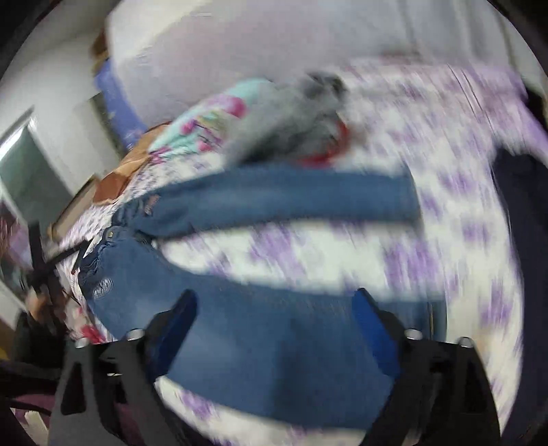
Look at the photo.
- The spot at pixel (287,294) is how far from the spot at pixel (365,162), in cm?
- Approximately 24.0 cm
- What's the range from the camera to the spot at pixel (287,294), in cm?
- Approximately 19.6 cm
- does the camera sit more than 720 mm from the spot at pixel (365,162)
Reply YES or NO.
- NO
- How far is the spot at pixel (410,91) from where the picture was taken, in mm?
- Approximately 403 mm
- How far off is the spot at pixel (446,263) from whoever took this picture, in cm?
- Approximately 15.4 cm
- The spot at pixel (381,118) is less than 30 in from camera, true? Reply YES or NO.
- YES
